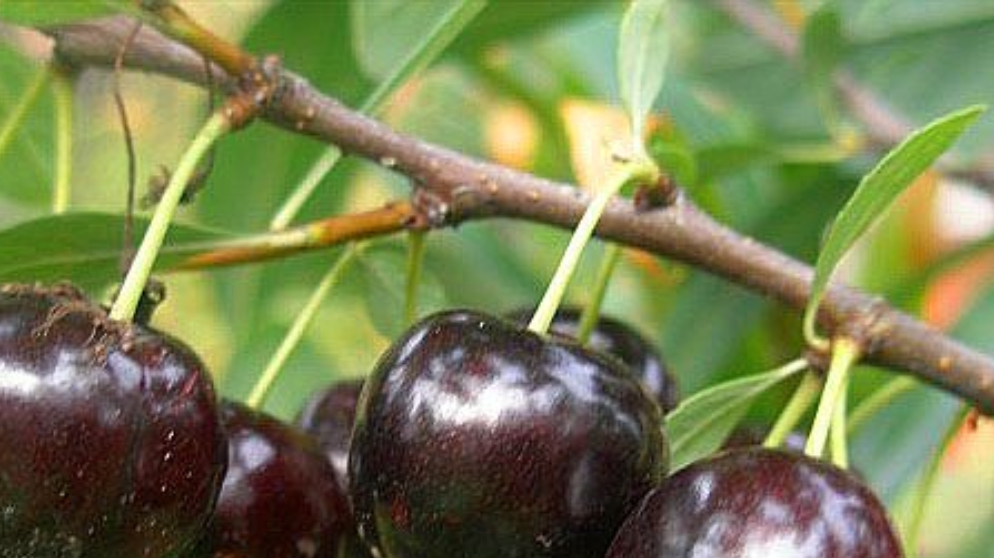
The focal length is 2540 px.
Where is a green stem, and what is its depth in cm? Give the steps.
Location: (165, 216)
Edges: (116, 316), (216, 114)
Size in the image = sqrt((216 - 116)^2 + (316 - 114)^2) = 225 px
Actual size ≈ 1.3 cm
Depth = focal length * actual size / size in the image = 2540 * 1.3 / 225 = 14.7 cm
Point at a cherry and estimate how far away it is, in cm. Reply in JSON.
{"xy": [47, 445], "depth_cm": 13.8}
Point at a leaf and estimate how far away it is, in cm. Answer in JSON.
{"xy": [58, 254], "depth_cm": 16.0}
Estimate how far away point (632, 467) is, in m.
0.15
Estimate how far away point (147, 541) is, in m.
0.14
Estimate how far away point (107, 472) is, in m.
0.14
